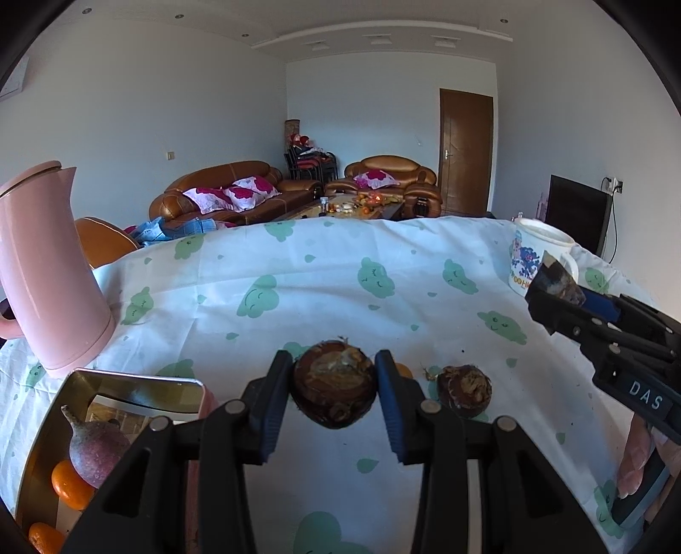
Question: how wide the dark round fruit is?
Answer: roughly 3.5 cm

